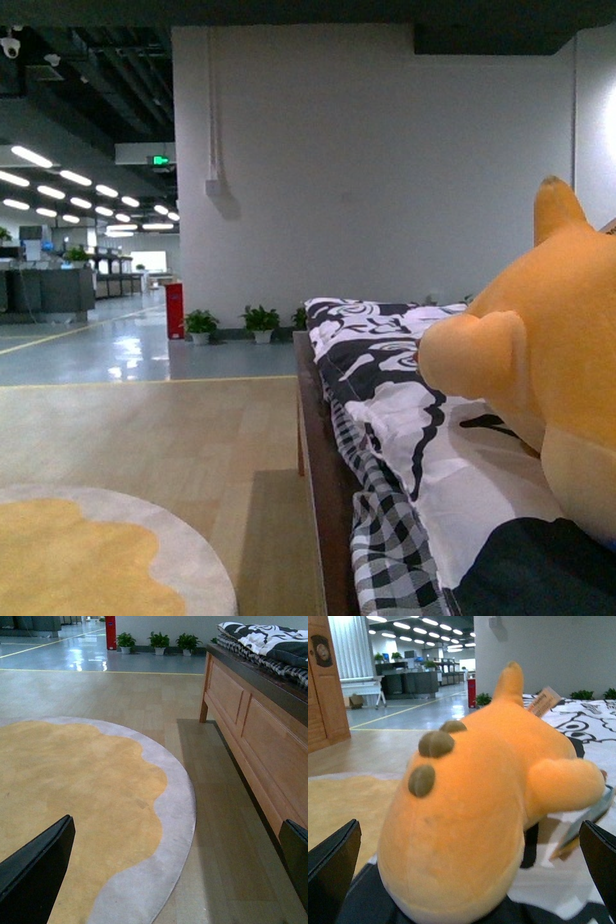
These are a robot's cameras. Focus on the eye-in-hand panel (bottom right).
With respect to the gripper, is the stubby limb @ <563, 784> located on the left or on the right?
Right.
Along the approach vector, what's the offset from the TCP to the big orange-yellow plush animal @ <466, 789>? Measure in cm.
4.6 centimetres.
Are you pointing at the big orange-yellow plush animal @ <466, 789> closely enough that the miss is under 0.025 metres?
Yes.
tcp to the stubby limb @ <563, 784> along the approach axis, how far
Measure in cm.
7.9 centimetres.
